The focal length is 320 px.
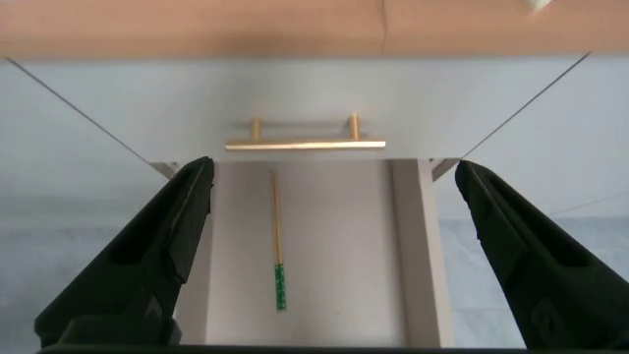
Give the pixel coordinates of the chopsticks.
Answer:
(277, 241)

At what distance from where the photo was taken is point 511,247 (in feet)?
0.313

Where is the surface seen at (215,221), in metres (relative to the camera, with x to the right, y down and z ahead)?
(-0.170, 0.078, 0.561)

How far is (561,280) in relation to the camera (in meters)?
0.078

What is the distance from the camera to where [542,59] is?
0.712 feet

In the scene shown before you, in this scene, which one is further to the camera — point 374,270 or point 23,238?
point 23,238

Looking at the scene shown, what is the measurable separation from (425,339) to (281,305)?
0.754 feet

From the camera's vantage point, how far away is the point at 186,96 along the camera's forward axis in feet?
0.793

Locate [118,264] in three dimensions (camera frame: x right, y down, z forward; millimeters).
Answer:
(-50, 22, 82)

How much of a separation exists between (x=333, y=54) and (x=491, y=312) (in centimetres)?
95.1

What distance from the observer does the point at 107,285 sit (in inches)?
2.94

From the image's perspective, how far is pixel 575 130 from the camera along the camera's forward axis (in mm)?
328

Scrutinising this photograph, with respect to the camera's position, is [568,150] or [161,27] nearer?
[161,27]

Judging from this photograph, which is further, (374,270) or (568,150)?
(374,270)

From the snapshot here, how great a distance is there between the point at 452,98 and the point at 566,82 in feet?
0.277

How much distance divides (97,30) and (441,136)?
301 mm

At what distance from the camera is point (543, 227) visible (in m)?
0.095

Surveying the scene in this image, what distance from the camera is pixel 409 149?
14.06 inches

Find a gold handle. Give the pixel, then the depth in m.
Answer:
[305, 145], 0.315 m
